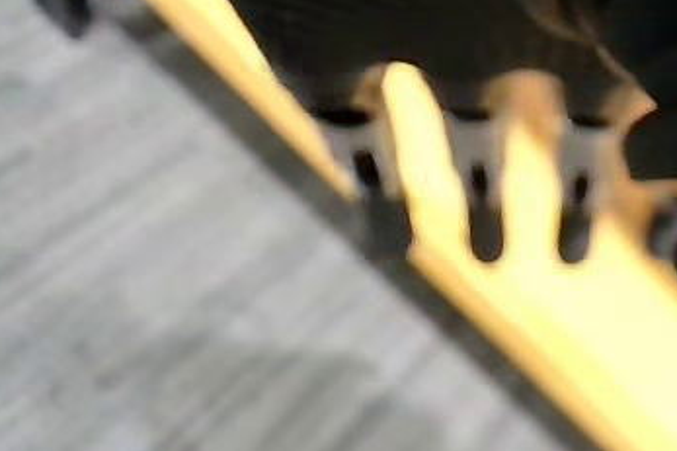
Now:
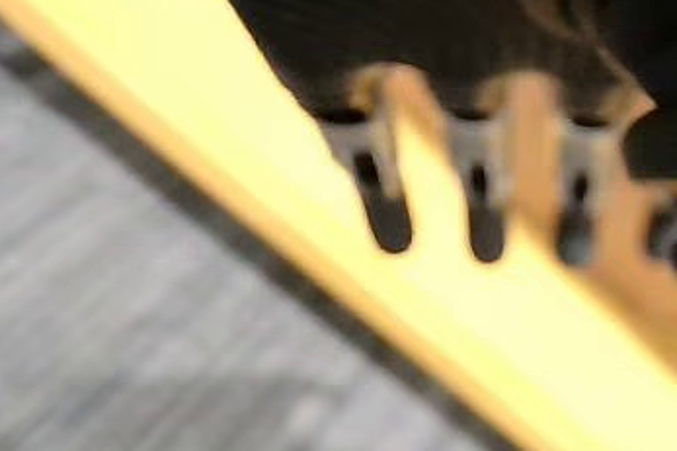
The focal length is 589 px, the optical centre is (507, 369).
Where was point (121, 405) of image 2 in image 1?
[210, 355]
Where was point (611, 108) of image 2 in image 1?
on the gripper
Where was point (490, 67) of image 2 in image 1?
on the gripper
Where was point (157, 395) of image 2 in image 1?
[242, 349]
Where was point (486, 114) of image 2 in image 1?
on the gripper
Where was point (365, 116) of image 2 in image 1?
on the gripper
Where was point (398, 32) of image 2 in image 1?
on the gripper
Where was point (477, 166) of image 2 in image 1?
on the gripper
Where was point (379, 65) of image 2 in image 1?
on the gripper
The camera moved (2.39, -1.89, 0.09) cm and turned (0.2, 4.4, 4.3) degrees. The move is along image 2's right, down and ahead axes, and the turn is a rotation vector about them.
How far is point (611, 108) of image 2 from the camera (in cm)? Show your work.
Match in image 1: it moves with the camera, so can't triangulate
Estimated depth ≈ 11.2 cm
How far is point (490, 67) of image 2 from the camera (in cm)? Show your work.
Match in image 1: it moves with the camera, so can't triangulate
Estimated depth ≈ 9.6 cm
